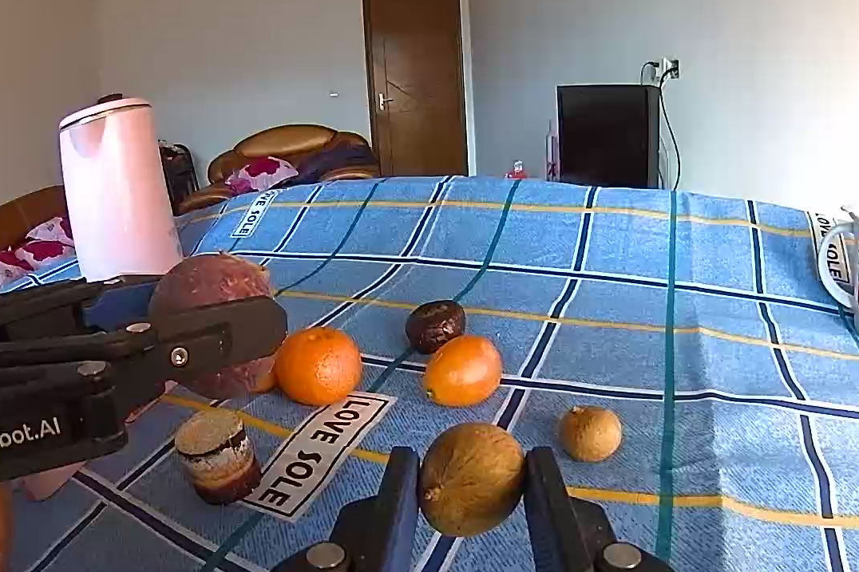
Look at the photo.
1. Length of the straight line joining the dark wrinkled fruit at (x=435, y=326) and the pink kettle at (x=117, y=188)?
41.0 centimeters.
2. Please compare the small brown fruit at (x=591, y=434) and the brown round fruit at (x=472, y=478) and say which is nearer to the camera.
The brown round fruit.
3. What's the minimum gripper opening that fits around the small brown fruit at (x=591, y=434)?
2.8 centimeters.
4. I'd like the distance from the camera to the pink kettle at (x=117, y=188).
41.4 centimeters.
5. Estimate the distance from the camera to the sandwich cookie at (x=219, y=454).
17.8 centimeters.
